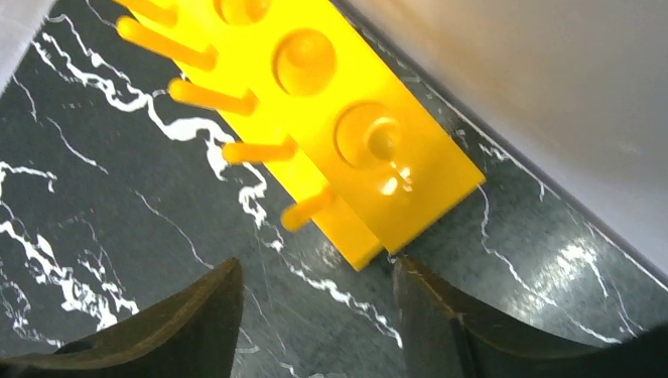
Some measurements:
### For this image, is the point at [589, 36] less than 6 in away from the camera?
nope

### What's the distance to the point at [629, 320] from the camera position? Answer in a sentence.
The point at [629, 320] sits 8 in from the camera.

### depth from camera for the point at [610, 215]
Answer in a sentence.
The camera sees the point at [610, 215] at a depth of 9 in.

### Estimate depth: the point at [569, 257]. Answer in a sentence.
The depth of the point at [569, 257] is 9 in.

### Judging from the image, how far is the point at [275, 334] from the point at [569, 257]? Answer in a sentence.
Taking depth into account, the point at [275, 334] and the point at [569, 257] are 6 in apart.

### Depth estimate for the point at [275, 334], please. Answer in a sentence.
Seen from the camera, the point at [275, 334] lies at a depth of 10 in.

